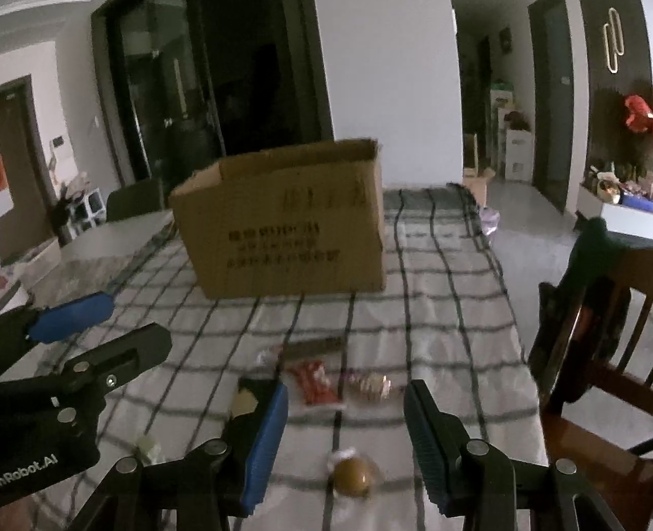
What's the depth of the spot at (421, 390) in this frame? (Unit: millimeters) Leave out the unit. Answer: 99
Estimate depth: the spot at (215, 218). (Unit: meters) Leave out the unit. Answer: 0.324
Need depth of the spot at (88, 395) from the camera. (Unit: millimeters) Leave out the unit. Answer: 79
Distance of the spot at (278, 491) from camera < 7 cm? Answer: No.
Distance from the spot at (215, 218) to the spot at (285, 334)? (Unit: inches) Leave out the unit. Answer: 5.7
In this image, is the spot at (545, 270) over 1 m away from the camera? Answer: Yes.
